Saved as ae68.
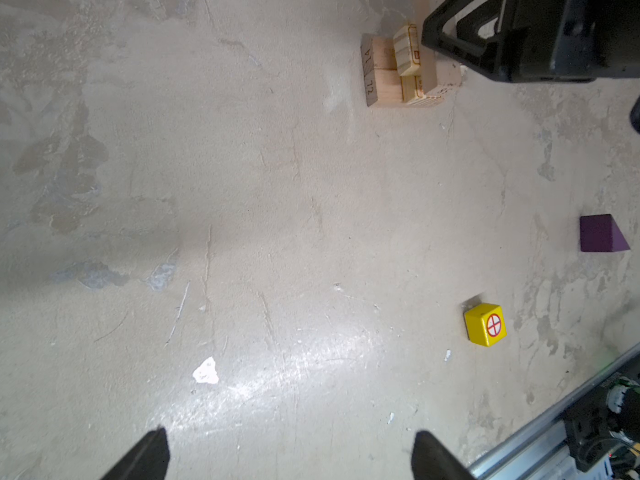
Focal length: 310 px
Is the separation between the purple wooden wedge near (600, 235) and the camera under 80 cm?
Yep.
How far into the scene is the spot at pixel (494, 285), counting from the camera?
Roughly 34.5 cm.
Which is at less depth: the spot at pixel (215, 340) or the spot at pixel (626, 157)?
The spot at pixel (215, 340).
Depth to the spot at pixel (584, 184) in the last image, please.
Roughly 42.5 cm.
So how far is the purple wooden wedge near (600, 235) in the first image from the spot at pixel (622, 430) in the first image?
Roughly 22.1 cm.
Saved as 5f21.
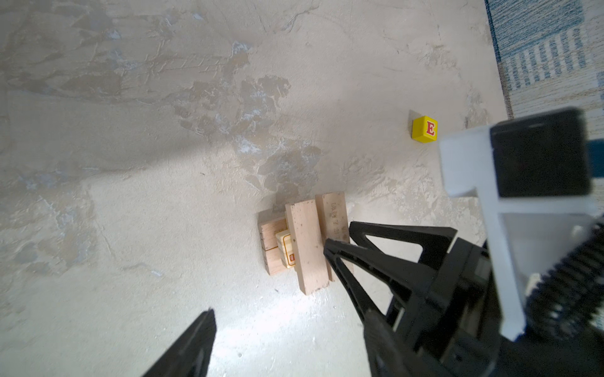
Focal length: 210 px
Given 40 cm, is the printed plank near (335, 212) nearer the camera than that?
Yep.
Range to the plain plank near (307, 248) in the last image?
Roughly 18.4 cm.
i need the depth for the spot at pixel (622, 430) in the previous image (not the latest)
Roughly 40.6 cm.
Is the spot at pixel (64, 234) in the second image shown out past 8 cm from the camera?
Yep.
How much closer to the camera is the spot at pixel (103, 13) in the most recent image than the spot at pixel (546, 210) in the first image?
20.1 cm.
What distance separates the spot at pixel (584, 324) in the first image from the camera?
Roughly 41.8 cm.
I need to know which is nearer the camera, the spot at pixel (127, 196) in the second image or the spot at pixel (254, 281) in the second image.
The spot at pixel (127, 196) in the second image.
